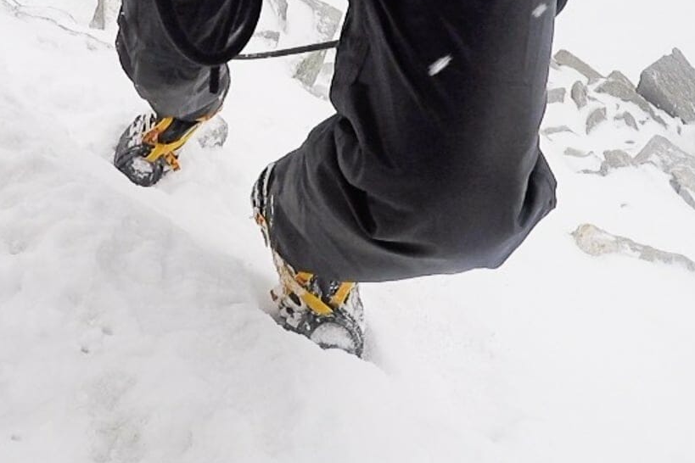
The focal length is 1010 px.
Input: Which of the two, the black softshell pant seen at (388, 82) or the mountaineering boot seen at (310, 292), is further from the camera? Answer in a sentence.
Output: Checking the black softshell pant seen at (388, 82) against the mountaineering boot seen at (310, 292), the farther from the camera turns out to be the mountaineering boot.
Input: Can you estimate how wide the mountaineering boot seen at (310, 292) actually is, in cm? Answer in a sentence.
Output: Side to side, the width of the mountaineering boot seen at (310, 292) is about 12.8 cm.
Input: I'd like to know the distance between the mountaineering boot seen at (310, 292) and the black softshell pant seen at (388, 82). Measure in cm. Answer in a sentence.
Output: The vector from the mountaineering boot seen at (310, 292) to the black softshell pant seen at (388, 82) has a length of 38.7 cm.
